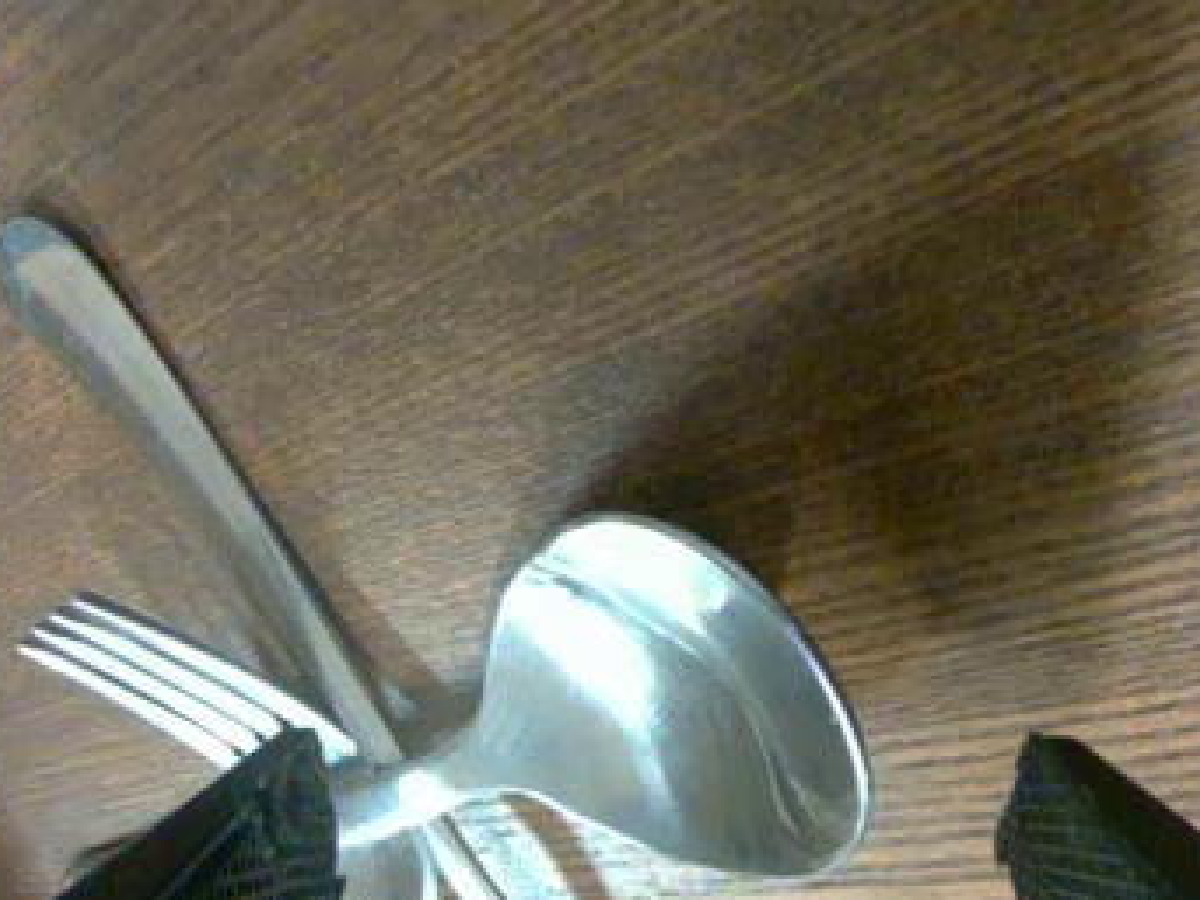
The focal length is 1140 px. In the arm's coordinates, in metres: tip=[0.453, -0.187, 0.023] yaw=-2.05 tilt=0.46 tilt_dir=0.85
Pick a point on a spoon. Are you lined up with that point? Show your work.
Spoon: at (666, 723)
Spot straight below the gripper: (778, 640)
Offset right in the picture ≈ -0.012 m
Offset up in the picture ≈ -0.014 m
Picture right, in the arm's axes = (cos(yaw), sin(yaw)) = (cos(-2.05), sin(-2.05)) = (-0.461, -0.887)
Picture up, in the arm's axes = (-sin(yaw), cos(yaw)) = (0.887, -0.461)
Move = offset right × picture right + offset up × picture up = -0.012 × (-0.461, -0.887) + (-0.014) × (0.887, -0.461) = (-0.007, 0.017) m
Goal = tip + move = (0.453, -0.187) + (-0.007, 0.017) = (0.446, -0.170) m
Distance to move = √((-0.007)² + 0.017²) = 0.018 m
Lined up (within 0.02 m)? 0.018 < 0.02, so yes
